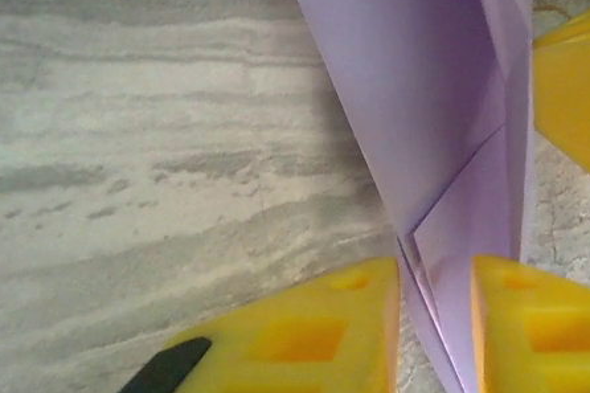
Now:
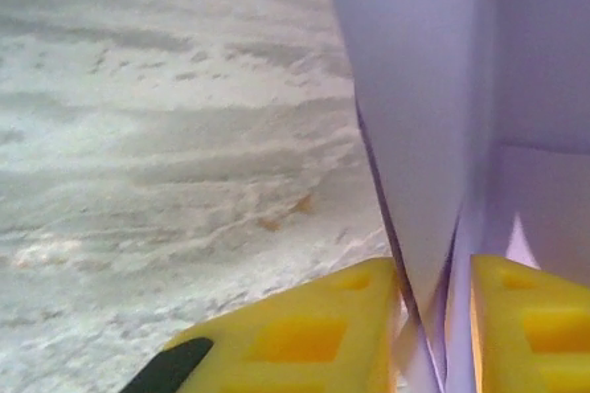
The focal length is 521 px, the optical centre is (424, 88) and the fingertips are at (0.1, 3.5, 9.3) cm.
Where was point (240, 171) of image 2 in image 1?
[184, 311]
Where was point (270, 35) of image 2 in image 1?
[208, 143]
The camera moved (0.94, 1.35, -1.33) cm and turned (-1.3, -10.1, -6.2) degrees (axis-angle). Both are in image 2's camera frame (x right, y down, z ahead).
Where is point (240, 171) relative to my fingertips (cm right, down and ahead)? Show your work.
Same point in image 1: (184, 311)
Lens distortion: small
Corrected for the turn = (184, 311) rotated by (1.3, 10.1, 6.2) degrees = (269, 263)
Parallax in y = 263 − 171 = 92 px
Pixels from centre = 263 − 88 = 175 px
Depth = (focal length × move down − pixels from centre × move ahead) ÷ parallax = (521 × 1.35 − 175 × (-1.33)) ÷ 92 = (703.35 − (-232.75)) ÷ 92 = 936.1 ÷ 92 = 10.2 cm
Right of the camera = (x − centre x) × depth ÷ focal length = (240 − 424) × 10.2 ÷ 521 = -3.6 cm
Down from the camera = (y − centre y) × depth ÷ focal length = (171 − 88) × 10.2 ÷ 521 = 1.6 cm
Offset = (right, down, depth) − fingertips = (-3.6, 1.6, 10.2) − (0.1, 3.5, 9.3) = (-3.7, -1.9, 0.9) cm
Between the fingers? no
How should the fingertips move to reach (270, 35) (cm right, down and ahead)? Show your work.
Same point in image 1: (208, 143)
Lens distortion: small
Corrected for the turn = (208, 143) rotated by (1.3, 10.1, 6.2) degrees = (306, 111)
Parallax in y = 111 − 35 = 76 px
Pixels from centre = 111 − 88 = 23 px
Depth = (focal length × move down − pixels from centre × move ahead) ÷ parallax = (521 × 1.35 − 23 × (-1.33)) ÷ 76 = (703.35 − (-30.59)) ÷ 76 = 733.94 ÷ 76 = 9.7 cm
Right of the camera = (x − centre x) × depth ÷ focal length = (270 − 424) × 9.7 ÷ 521 = -2.9 cm
Down from the camera = (y − centre y) × depth ÷ focal length = (35 − 88) × 9.7 ÷ 521 = -1.0 cm
Offset = (right, down, depth) − fingertips = (-2.9, -1.0, 9.7) − (0.1, 3.5, 9.3) = (-3.0, -4.5, 0.4) cm
Between the fingers? no
